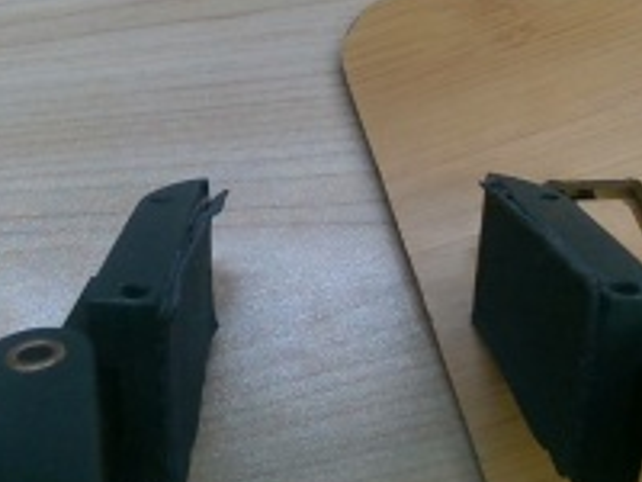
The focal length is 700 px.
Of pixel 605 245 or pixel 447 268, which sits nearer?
pixel 605 245

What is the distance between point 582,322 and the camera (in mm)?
69

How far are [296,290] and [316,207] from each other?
0.052ft

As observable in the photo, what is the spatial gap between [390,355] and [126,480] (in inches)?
2.09

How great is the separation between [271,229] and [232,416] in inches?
1.27

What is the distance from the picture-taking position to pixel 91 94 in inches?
5.09

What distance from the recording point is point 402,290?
12.0 cm

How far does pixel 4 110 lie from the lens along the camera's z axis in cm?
12.7

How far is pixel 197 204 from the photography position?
0.300 ft

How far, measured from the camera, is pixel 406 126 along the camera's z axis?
127 mm

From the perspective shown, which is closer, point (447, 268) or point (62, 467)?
point (62, 467)

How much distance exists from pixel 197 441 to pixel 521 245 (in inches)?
2.32

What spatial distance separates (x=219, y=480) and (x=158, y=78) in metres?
0.074

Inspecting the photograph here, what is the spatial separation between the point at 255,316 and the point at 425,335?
28 millimetres

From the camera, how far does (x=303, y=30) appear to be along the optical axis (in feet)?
0.455

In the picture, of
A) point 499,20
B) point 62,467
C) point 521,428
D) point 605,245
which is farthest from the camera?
point 499,20

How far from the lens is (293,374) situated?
11.4cm

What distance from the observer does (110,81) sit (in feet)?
0.429

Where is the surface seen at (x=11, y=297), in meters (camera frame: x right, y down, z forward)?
(-0.052, 0.009, 0.115)

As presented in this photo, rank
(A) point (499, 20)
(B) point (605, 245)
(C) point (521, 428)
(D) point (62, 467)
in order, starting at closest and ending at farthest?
(D) point (62, 467), (B) point (605, 245), (C) point (521, 428), (A) point (499, 20)

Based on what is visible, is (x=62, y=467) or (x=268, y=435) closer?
(x=62, y=467)

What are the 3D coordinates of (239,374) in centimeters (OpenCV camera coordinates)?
(-1.3, 2.1, 11.3)

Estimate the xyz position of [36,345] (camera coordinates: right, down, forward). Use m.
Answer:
(-0.028, 0.010, 0.066)
